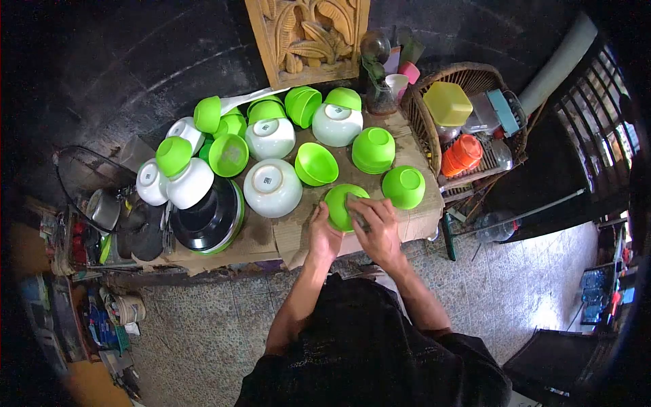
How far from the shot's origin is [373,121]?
585mm

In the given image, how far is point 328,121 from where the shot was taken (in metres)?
0.547

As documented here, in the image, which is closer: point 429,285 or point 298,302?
point 298,302

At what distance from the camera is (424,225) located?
0.527 metres

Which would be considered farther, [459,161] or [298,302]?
[459,161]

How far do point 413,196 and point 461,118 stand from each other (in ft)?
1.093

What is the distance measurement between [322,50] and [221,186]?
1.390 feet

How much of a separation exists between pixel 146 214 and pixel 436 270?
171.5cm

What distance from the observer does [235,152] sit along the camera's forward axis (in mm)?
541

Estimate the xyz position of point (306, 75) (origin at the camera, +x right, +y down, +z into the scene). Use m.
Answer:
(-0.055, -0.334, 0.473)

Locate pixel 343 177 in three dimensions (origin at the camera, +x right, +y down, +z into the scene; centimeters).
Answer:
(4.2, -6.3, 53.1)

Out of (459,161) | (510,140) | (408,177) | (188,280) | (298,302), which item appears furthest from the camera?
(188,280)

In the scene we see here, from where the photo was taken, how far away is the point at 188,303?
1283 millimetres

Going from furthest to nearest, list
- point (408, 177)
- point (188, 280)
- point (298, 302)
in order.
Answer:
1. point (188, 280)
2. point (408, 177)
3. point (298, 302)

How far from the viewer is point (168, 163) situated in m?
0.399

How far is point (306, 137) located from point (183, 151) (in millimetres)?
339

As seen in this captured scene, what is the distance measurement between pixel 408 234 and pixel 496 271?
1650 mm

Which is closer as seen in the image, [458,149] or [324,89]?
[458,149]

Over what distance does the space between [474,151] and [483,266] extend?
1.446 meters

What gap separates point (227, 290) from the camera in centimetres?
131.7

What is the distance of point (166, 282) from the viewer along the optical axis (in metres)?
1.268

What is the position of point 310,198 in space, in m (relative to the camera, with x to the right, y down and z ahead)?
(-0.043, -0.008, 0.512)

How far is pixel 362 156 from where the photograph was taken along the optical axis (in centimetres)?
50.3
